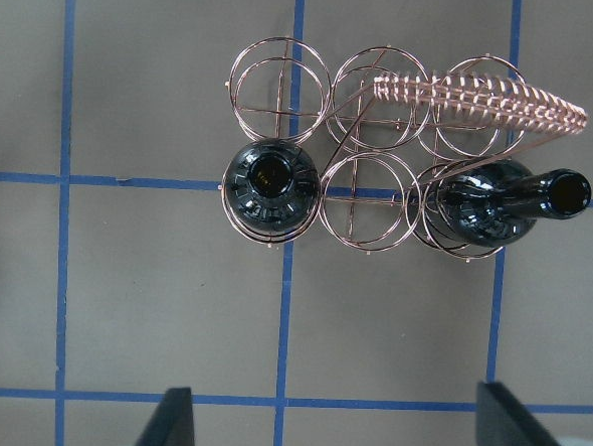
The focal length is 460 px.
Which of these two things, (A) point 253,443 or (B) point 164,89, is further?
(A) point 253,443

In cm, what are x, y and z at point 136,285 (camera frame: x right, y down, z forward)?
(-17.7, 6.9, 51.5)

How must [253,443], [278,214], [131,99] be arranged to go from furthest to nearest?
1. [253,443]
2. [131,99]
3. [278,214]

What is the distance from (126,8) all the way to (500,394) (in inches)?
20.19

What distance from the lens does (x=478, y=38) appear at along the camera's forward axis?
0.505m

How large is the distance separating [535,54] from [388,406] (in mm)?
426

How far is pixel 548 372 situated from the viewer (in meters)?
0.535

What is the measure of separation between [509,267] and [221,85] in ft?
1.243

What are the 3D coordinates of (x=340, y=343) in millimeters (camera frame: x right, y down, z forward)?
(49, 136, 526)

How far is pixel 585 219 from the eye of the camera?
1.715ft

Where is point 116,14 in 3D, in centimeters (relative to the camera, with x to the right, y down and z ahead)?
(-19.2, -22.1, 49.2)

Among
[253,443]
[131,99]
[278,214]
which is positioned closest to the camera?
[278,214]

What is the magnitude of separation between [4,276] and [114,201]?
146mm

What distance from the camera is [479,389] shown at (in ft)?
0.473

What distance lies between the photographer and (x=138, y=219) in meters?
0.510

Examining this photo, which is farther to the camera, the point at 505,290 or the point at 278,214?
the point at 505,290

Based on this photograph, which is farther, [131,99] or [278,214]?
[131,99]

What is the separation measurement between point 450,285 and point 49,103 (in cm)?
48.2

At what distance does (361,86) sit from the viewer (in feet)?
1.649

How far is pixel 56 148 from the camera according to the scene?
501mm

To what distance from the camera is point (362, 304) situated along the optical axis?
1.716ft

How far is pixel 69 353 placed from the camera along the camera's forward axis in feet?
1.702

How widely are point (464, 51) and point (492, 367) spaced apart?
1.173 feet
